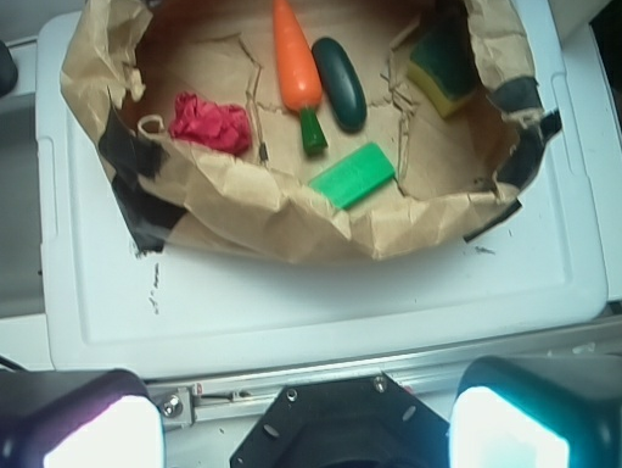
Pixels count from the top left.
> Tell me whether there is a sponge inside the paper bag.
Yes, there is.
> How far from the camera would you say the point at (x=573, y=304) is? No need to be exact.
~274 millimetres
> From where the camera sits, does the point at (x=147, y=149) lie nearer than the carrot near (x=295, y=54)? Write 1 for yes and 0 for no.
1
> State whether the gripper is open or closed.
The gripper is open, with its two fingers wide apart.
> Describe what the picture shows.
An open brown paper bag with black tape on it sits on a white plastic lid and holds a toy carrot, a dark green oblong object, a bright green block, a crumpled pinkish-red item and a sponge, with dark gripper parts at the bottom of the view.
